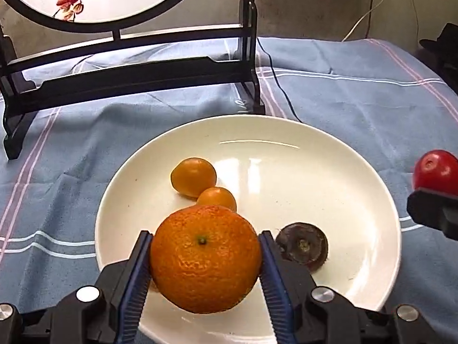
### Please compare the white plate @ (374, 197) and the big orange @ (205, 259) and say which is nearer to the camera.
The big orange.

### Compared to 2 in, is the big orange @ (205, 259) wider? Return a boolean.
False

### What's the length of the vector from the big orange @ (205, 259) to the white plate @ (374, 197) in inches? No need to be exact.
About 8 in.

